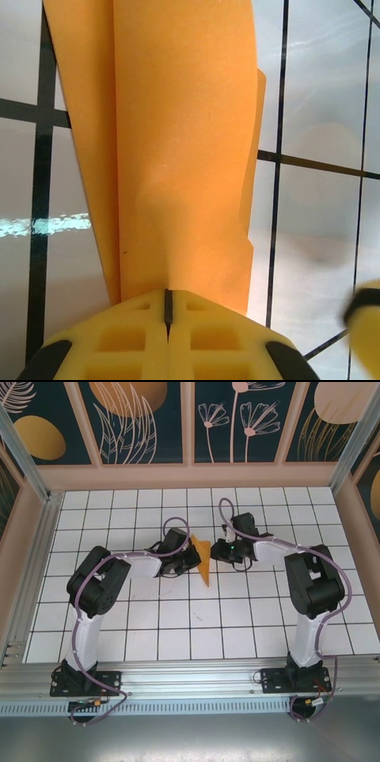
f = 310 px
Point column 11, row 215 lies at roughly 6.6 cm from the camera.
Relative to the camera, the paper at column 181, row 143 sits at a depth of 8.3 cm.
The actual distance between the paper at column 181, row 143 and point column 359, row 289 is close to 8.4 cm.
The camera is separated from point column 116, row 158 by 8.3 cm.
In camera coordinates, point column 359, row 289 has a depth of 11.5 cm.
